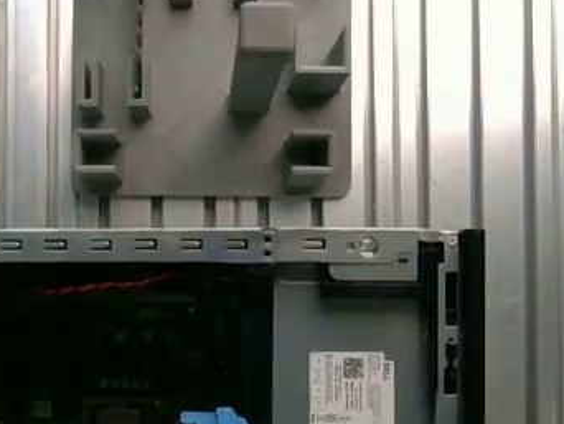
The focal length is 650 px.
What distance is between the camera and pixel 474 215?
508 millimetres

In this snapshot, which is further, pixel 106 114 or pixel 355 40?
pixel 355 40

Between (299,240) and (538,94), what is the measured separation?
0.949 ft

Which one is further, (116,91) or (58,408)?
(116,91)

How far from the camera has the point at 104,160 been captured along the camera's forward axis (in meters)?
0.457

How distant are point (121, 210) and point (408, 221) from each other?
0.697 ft

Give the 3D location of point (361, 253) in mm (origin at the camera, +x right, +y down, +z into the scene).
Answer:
(38, 21, 326)

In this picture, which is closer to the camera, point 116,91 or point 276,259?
point 276,259

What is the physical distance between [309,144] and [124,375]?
0.208m

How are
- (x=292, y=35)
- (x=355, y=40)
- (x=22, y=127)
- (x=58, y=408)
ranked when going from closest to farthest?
(x=292, y=35) < (x=58, y=408) < (x=22, y=127) < (x=355, y=40)

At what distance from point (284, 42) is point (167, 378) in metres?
0.240

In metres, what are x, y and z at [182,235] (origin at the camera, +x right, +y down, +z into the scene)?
(-0.048, 0.011, 0.314)

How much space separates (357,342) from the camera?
1.084 feet

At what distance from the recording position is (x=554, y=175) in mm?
519

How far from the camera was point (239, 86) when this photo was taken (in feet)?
1.419

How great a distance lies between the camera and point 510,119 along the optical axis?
520 millimetres

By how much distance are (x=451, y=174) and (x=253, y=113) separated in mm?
153

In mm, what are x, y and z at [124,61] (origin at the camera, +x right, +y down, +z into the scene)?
(-117, -110, 485)

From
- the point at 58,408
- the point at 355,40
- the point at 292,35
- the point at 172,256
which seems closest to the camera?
the point at 172,256

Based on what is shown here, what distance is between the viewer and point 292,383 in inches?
12.76

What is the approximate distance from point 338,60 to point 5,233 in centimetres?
27.4

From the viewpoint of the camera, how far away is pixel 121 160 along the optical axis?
1.550ft

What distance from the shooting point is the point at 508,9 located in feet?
1.743
